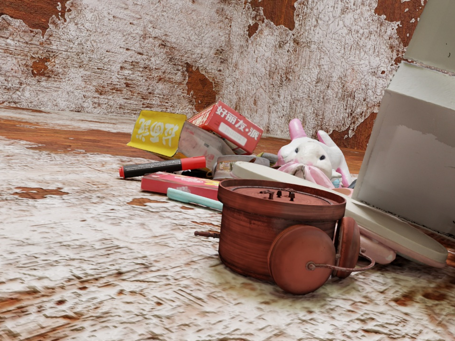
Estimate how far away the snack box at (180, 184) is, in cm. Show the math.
Edge pixels: (141, 181), (217, 190)
Physical span across the view ~ 12.1 cm
Apparent span = sqrt((217 - 141)**2 + (190 - 181)**2) = 77 px
Focal length ~ 430 px
Distance from the camera = focal length * physical span / apparent span = 430 * 12.1 / 77 = 67.6 cm
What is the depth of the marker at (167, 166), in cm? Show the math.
Edge pixels: (119, 172), (206, 161)
Physical span across the view ~ 14.9 cm
Apparent span = sqrt((206 - 119)**2 + (172 - 161)**2) = 88 px
Distance from the camera = focal length * physical span / apparent span = 430 * 14.9 / 88 = 72.8 cm
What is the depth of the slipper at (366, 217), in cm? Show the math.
Edge pixels: (240, 162), (438, 266)
Physical span across the view ~ 26.5 cm
Apparent span = sqrt((438 - 240)**2 + (266 - 162)**2) = 224 px
Distance from the camera = focal length * physical span / apparent span = 430 * 26.5 / 224 = 50.9 cm
